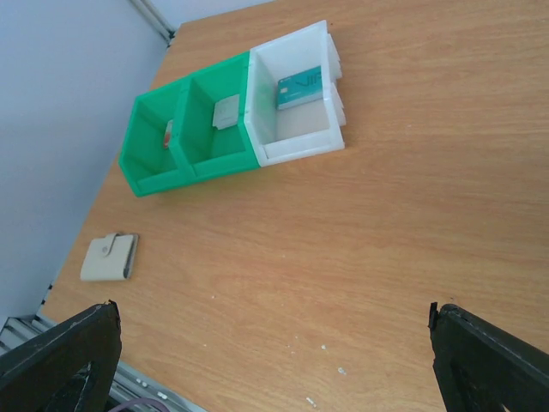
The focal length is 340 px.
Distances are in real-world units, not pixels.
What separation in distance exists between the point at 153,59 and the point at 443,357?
918 mm

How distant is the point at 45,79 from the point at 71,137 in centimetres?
11.6

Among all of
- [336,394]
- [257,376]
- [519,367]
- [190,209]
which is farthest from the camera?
[190,209]

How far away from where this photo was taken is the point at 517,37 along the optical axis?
16.00 inches

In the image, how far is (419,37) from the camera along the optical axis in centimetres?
47.2

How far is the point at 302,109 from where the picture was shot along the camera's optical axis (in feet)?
1.672

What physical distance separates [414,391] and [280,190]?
281 millimetres

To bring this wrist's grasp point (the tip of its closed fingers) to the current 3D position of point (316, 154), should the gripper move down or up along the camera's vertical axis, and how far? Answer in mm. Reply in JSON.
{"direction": "up", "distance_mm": 99}

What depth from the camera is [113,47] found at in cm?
74.7

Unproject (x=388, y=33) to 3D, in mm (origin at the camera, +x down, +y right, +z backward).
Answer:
(-256, 174, -502)

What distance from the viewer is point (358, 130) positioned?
1.496ft

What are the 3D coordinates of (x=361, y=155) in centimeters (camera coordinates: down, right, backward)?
(-6.2, 11.6, -43.9)

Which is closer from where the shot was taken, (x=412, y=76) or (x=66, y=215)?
(x=412, y=76)

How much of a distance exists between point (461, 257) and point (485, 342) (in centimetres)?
30.8

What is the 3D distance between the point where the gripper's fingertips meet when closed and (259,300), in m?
0.339

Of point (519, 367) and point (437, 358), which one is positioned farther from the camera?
point (437, 358)

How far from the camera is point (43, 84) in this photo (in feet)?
2.096

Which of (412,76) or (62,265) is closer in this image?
(412,76)

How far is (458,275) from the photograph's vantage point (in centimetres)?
33.3

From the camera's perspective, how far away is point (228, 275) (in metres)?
0.458

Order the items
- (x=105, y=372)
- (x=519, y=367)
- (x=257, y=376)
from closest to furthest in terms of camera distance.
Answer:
(x=519, y=367)
(x=105, y=372)
(x=257, y=376)

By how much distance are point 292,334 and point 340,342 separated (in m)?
0.056

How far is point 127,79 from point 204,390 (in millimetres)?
691

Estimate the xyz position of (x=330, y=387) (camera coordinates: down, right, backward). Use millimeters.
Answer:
(190, 61, -346)

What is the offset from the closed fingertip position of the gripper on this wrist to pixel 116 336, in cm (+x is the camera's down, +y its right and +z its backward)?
(0.4, -4.4, 0.1)

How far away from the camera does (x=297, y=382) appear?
1.190 ft

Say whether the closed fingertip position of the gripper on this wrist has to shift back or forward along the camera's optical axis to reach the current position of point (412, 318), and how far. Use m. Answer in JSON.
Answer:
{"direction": "forward", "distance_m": 0.242}
